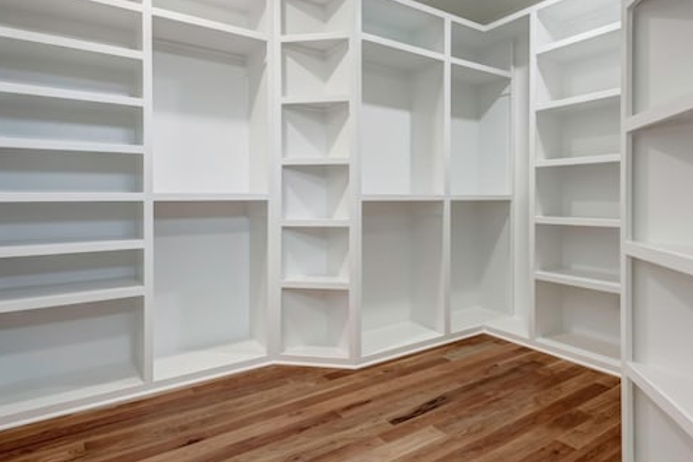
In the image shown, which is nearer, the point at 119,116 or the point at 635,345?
the point at 635,345

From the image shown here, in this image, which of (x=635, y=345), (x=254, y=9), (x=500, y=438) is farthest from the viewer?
(x=254, y=9)

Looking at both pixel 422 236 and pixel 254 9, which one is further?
pixel 422 236

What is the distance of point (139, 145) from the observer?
2322mm

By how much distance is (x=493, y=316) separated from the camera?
347 centimetres

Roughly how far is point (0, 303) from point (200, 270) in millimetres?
1007

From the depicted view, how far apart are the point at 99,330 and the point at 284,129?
1604 mm

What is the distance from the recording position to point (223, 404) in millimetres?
2259

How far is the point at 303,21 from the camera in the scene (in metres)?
2.69

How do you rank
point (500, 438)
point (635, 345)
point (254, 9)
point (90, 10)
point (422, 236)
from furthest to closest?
point (422, 236)
point (254, 9)
point (90, 10)
point (500, 438)
point (635, 345)

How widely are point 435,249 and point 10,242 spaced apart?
251 cm

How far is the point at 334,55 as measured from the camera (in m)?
2.72

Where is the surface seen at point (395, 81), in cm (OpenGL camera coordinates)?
(39, 118, -318)

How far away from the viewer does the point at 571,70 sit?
287cm

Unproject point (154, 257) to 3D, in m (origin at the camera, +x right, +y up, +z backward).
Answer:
(-1.18, -0.15, -2.69)

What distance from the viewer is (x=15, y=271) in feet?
7.59

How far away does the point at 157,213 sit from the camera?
2675 mm

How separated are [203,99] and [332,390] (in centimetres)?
198

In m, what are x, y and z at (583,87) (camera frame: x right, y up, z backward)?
(1.71, 1.03, -2.80)

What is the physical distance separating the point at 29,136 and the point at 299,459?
2105 mm

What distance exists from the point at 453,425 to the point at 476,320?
1.50m

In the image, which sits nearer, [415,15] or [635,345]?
[635,345]

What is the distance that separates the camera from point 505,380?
95.7 inches
